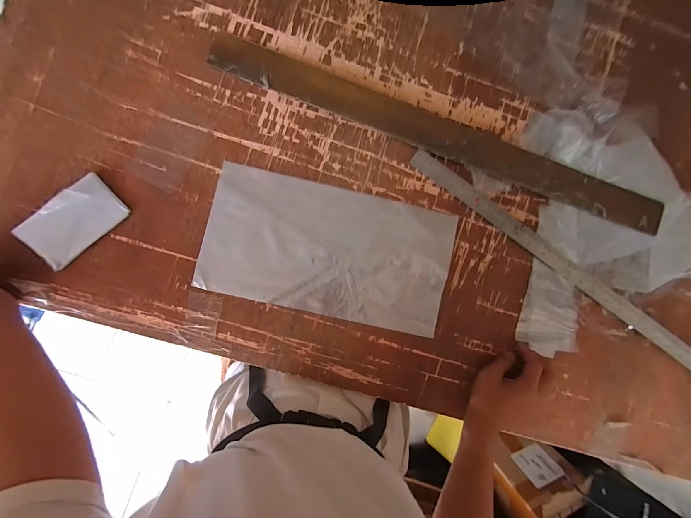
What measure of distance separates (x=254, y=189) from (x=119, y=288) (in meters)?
0.239

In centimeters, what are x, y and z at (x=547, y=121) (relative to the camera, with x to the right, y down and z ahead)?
(33.5, -22.8, 48.4)

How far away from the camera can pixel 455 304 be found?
46.7cm

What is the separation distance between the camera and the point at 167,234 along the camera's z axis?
427 millimetres

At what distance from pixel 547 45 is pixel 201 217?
24.87 inches

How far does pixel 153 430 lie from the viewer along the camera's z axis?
1311 mm

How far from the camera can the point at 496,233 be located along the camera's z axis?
477 mm

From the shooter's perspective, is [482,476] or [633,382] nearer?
[482,476]

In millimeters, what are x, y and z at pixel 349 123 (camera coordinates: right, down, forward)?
(6, -212, 459)

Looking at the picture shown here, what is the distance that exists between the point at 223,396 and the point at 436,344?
34.6cm

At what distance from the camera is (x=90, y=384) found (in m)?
1.318

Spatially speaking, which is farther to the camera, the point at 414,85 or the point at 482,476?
the point at 414,85

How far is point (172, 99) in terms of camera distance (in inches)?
17.14

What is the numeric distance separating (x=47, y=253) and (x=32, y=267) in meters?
0.039

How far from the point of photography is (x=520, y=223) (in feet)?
1.540

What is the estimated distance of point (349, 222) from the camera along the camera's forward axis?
44.8 cm

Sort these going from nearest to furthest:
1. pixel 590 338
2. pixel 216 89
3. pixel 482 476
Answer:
1. pixel 482 476
2. pixel 216 89
3. pixel 590 338

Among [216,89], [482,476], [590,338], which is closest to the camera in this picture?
[482,476]

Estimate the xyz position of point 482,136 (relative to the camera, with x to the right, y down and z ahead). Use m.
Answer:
(0.220, -0.196, 0.470)

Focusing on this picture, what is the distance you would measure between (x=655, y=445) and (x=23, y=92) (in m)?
1.138

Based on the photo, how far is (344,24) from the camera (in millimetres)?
466

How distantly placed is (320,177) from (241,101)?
0.165m
